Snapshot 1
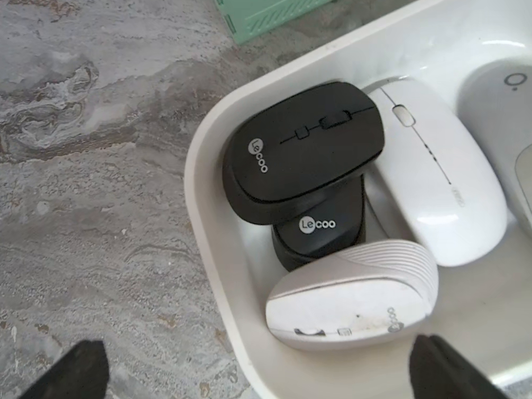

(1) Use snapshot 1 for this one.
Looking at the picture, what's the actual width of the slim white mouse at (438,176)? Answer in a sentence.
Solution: The slim white mouse at (438,176) is approximately 5.8 centimetres in width.
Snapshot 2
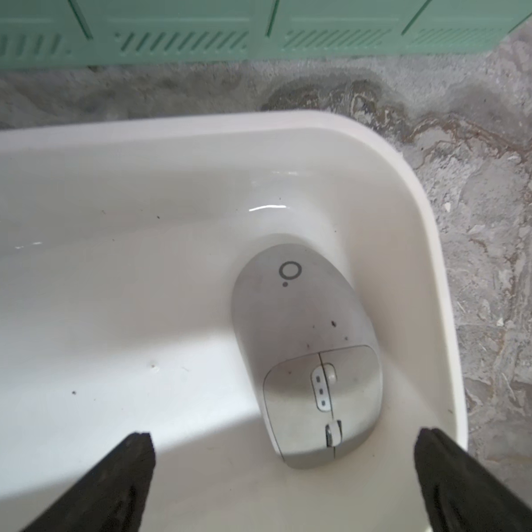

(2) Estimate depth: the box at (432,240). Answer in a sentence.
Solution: The image puts the box at (432,240) at a depth of 11.0 centimetres.
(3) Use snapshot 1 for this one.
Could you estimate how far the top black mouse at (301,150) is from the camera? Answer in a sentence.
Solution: Along the camera's viewing axis, the top black mouse at (301,150) is 19.0 centimetres out.
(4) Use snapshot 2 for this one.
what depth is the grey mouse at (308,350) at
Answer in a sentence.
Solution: The grey mouse at (308,350) is at a depth of 12.8 centimetres.
